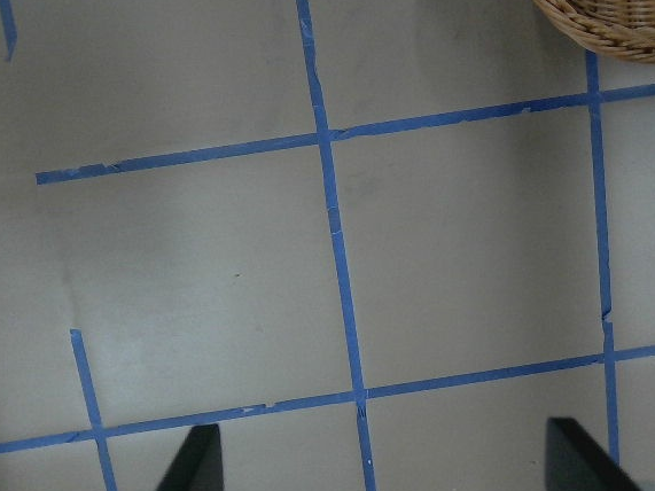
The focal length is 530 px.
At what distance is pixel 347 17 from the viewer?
440 mm

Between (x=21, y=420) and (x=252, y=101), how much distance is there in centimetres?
36.3

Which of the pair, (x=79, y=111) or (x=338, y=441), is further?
(x=338, y=441)

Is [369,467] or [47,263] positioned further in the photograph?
[369,467]

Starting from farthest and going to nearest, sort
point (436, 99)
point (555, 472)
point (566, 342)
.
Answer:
1. point (566, 342)
2. point (436, 99)
3. point (555, 472)

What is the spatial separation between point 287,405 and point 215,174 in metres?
0.22

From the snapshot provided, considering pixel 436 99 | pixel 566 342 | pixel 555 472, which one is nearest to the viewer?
pixel 555 472

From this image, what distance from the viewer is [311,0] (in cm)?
43.8

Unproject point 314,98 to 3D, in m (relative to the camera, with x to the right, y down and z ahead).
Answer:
(-0.011, -0.125, 0.451)

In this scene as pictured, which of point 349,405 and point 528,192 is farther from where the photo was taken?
point 349,405

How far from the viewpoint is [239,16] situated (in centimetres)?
44.0

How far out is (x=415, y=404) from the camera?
0.50 meters

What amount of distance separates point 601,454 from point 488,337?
0.38 m

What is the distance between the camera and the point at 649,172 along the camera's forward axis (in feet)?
1.52

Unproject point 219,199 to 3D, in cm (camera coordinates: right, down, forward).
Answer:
(-9.3, -4.0, 46.5)

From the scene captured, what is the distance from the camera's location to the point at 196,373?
49.3 centimetres

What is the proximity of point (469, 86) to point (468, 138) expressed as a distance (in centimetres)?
4.3

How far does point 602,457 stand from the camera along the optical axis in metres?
0.12

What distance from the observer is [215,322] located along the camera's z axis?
0.48m

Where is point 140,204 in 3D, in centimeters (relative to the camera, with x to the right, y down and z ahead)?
(-16.2, -3.5, 46.5)

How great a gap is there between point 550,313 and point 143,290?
1.207ft

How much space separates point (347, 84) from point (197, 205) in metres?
0.17

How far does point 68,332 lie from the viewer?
48.5cm
